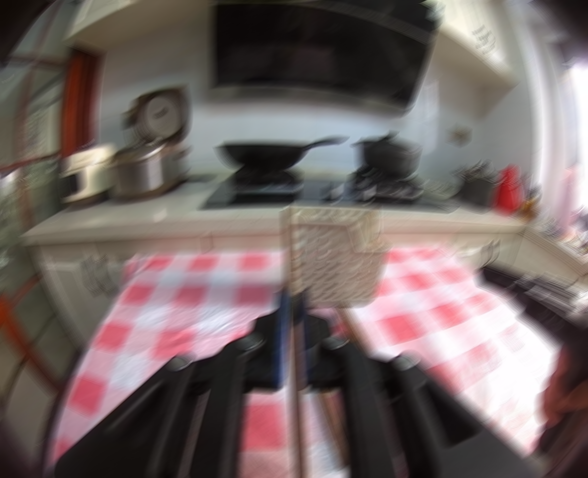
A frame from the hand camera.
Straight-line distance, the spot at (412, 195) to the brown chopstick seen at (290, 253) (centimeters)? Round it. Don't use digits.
seventy-seven centimetres
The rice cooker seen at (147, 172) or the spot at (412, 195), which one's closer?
the rice cooker seen at (147, 172)
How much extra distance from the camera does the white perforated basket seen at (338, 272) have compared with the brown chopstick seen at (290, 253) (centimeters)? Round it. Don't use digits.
seventeen centimetres
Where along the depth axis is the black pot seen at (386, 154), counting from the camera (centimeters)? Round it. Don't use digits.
seventy centimetres
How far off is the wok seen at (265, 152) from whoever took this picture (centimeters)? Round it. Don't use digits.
sixty-three centimetres
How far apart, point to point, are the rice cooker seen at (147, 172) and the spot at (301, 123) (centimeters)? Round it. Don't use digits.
seventy centimetres
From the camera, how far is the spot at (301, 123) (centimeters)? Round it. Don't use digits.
ninety-six centimetres
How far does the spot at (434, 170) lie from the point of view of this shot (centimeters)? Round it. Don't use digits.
one hundred fifteen centimetres
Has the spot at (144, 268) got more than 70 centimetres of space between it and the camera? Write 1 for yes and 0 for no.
0
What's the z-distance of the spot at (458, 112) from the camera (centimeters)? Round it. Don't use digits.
ninety-nine centimetres
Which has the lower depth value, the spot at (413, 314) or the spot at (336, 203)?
the spot at (413, 314)
